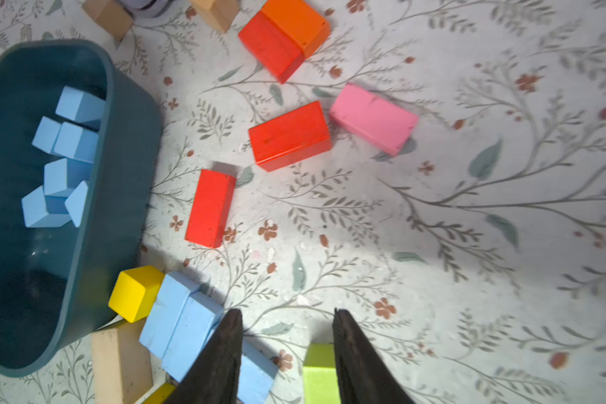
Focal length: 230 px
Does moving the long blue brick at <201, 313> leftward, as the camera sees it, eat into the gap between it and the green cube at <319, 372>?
no
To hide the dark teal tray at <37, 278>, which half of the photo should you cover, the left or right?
left
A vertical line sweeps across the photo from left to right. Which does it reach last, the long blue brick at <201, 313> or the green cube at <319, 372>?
the green cube
